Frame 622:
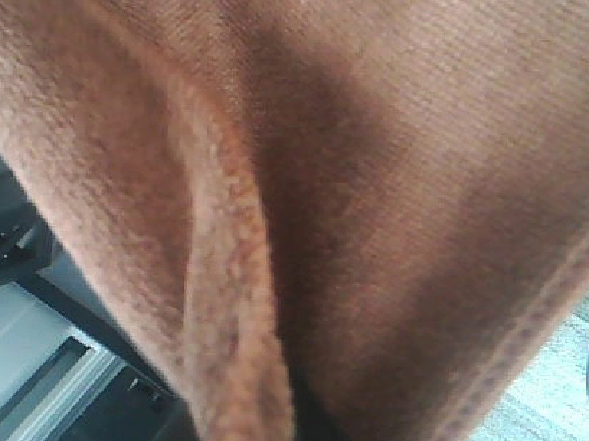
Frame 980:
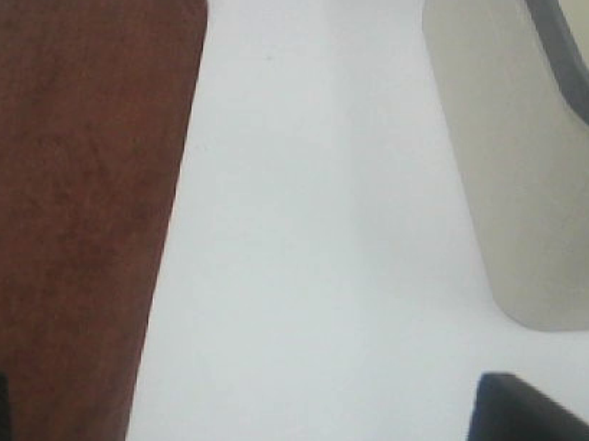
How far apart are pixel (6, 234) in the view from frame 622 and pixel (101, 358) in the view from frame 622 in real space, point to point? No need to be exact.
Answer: about 12 cm
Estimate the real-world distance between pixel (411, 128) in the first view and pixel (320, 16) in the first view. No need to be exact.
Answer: about 3 cm
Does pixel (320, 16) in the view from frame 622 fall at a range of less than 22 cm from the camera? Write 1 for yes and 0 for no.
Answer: 1
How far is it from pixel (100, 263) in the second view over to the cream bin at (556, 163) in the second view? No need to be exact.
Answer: about 29 cm
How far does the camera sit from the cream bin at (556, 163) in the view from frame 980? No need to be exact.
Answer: about 36 cm
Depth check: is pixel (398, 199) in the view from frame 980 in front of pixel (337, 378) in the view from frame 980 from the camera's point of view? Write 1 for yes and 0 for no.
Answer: 0
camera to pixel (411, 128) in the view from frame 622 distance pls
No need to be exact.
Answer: about 13 cm
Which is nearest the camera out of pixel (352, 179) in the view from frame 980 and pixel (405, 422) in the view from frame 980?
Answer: pixel (405, 422) in the view from frame 980
